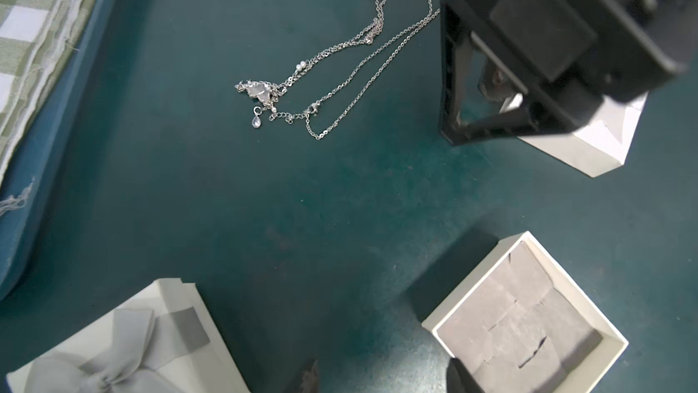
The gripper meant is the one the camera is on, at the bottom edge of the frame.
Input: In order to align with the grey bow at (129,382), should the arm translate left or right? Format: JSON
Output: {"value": "left"}
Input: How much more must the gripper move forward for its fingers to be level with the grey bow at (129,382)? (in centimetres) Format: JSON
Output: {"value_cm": 1.8}
